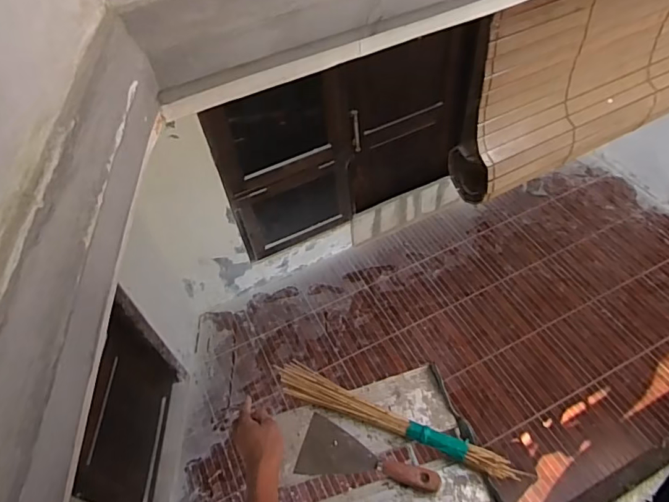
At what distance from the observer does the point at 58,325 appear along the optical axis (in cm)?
21.7

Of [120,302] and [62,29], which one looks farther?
[120,302]

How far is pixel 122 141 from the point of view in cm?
30.8

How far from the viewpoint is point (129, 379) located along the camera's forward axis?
2.50m

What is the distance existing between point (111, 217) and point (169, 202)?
2.53m

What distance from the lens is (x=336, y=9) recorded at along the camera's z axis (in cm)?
41.4

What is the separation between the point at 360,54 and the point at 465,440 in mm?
543

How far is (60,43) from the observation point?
28.5 centimetres

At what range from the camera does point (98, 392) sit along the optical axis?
7.191 feet

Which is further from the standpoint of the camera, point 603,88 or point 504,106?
point 603,88

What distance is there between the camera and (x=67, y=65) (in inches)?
11.40

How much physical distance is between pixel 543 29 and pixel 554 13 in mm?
24

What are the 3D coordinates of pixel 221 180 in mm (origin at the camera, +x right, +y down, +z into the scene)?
(-651, -408, 2722)

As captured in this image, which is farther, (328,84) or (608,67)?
(328,84)

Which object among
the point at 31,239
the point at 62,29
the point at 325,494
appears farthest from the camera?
the point at 325,494

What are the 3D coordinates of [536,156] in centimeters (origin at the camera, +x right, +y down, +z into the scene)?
(36.0, -16.9, 83.9)

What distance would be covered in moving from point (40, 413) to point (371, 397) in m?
0.61

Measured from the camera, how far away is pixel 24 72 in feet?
0.80

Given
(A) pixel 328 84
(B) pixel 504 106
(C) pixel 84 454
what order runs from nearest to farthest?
1. (B) pixel 504 106
2. (C) pixel 84 454
3. (A) pixel 328 84

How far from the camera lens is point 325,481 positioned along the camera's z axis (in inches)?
26.42

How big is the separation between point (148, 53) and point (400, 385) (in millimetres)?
600

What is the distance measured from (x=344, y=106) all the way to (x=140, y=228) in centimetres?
139.1

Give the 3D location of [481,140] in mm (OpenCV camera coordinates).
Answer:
(249, -187, 795)
